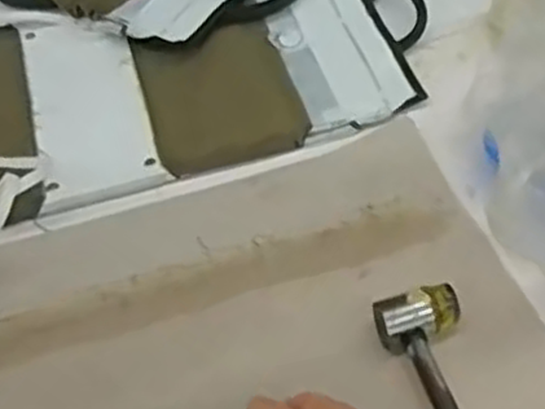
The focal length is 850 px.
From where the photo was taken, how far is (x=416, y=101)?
690 mm

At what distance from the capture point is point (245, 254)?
609 millimetres

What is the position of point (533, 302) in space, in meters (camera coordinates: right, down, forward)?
(0.173, 0.065, 0.555)

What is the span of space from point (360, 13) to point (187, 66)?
16.3 cm

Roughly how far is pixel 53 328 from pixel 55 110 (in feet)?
0.707

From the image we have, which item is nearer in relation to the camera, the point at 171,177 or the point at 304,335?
the point at 304,335

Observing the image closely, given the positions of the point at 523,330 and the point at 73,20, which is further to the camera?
the point at 73,20

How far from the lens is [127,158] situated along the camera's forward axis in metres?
0.675

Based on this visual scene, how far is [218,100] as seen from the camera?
28.09 inches

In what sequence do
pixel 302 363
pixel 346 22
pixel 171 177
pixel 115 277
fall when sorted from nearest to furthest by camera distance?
1. pixel 302 363
2. pixel 115 277
3. pixel 171 177
4. pixel 346 22

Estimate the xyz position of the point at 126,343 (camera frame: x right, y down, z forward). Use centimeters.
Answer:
(-9.2, 8.8, 57.2)

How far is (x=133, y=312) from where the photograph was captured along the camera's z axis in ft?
1.925

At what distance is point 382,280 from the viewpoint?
22.95 inches

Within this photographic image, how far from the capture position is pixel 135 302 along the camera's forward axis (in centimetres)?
59.2

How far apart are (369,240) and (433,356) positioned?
0.115 meters

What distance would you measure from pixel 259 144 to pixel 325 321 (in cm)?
17.8

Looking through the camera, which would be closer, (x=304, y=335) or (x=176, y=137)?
(x=304, y=335)

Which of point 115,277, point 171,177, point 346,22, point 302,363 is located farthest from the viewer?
point 346,22

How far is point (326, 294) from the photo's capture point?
57.8 centimetres

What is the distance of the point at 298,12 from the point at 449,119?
0.189m

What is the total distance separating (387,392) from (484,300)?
0.306 feet

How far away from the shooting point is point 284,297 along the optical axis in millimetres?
579

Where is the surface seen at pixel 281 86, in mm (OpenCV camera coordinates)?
(8, -101, 717)
